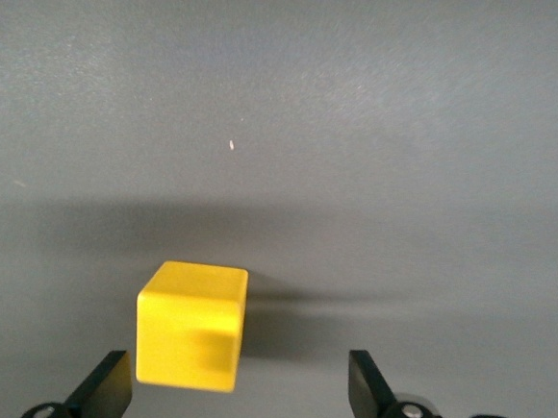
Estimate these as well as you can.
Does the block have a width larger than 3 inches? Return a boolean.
false
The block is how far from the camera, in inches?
I'd estimate 6.7 inches.
